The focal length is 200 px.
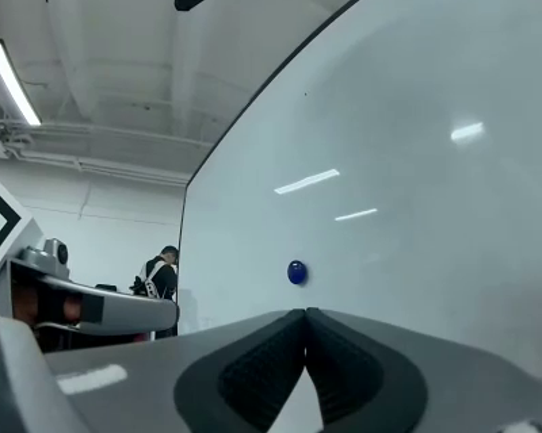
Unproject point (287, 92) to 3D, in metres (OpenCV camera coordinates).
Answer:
(0.026, -0.230, 0.344)

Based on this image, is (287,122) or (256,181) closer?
(287,122)

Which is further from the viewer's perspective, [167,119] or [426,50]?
[167,119]

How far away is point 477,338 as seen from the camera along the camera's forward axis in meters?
0.087

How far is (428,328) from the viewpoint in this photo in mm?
118

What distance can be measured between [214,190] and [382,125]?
48.8 cm

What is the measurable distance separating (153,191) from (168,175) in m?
0.392

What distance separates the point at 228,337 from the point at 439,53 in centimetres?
27.9

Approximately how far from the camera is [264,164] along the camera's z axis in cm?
36.5

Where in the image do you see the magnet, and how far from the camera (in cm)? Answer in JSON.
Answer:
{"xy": [296, 274], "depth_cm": 24.7}

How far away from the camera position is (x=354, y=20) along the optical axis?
22.6 centimetres

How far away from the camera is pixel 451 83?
0.117 meters

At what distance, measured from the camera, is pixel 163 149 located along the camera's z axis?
9.662 ft

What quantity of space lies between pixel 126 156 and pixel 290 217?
3451mm

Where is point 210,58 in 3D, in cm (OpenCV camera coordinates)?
(-80.5, -190.7, 212.8)

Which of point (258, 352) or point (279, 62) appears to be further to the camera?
point (279, 62)

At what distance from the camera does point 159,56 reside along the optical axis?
2017 mm

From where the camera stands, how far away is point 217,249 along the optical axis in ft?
1.613
